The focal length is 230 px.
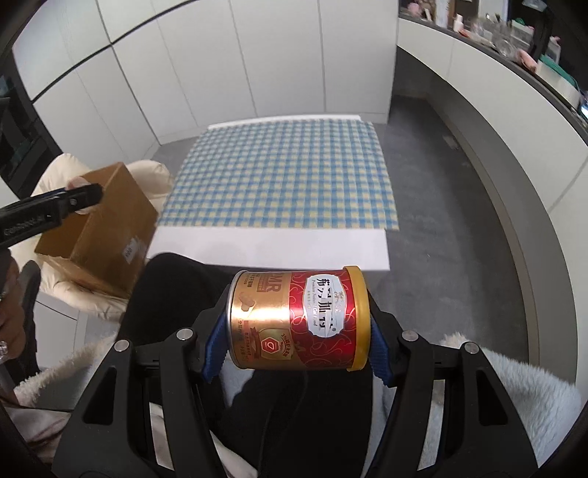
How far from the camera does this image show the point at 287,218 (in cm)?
47.6

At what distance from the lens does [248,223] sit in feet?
1.572

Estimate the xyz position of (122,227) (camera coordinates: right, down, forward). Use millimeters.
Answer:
(-404, -15, 421)

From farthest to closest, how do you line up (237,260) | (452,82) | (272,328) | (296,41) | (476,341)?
(296,41)
(476,341)
(452,82)
(237,260)
(272,328)

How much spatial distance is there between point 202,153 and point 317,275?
673mm

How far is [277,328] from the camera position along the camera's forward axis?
0.088 metres

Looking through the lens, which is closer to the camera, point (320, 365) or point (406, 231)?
point (320, 365)

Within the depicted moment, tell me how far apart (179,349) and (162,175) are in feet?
2.218

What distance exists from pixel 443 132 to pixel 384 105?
0.526 meters

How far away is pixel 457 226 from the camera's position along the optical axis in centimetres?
90.7

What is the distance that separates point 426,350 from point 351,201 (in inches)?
17.30

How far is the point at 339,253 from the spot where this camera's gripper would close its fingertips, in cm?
30.5

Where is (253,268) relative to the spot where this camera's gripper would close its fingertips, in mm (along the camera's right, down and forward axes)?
(-81, 32, 299)

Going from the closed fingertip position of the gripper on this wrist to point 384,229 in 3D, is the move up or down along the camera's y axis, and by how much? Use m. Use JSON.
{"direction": "up", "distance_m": 0.043}

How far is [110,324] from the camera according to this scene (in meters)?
0.345

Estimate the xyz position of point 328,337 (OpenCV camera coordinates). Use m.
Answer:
(0.014, 0.043, 0.086)

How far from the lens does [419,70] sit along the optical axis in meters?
1.367

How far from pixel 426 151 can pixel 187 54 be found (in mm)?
1604

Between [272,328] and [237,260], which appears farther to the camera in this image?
[237,260]

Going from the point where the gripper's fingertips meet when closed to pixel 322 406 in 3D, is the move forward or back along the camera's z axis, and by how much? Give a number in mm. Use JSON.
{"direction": "forward", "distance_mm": 112}

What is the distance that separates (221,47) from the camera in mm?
937

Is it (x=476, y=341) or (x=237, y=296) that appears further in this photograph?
(x=476, y=341)

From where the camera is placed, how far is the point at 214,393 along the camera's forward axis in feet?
0.897

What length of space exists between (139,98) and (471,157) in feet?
7.778

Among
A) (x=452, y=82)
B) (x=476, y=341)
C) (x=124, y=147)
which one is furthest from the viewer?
(x=124, y=147)

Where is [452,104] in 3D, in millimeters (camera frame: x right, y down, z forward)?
(1195, -977, 1214)

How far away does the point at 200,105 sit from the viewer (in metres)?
1.286
